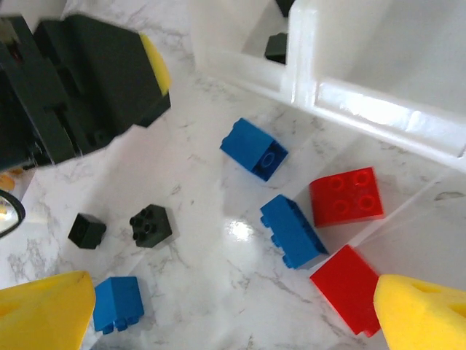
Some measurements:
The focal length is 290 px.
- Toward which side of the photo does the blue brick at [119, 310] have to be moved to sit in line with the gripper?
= right
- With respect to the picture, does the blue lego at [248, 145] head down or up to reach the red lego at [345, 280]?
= down
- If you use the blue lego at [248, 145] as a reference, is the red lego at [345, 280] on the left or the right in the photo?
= right
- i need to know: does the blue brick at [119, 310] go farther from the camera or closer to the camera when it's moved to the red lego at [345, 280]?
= closer
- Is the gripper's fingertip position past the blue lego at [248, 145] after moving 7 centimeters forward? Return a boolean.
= False
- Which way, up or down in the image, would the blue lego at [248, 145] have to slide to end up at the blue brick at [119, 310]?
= down
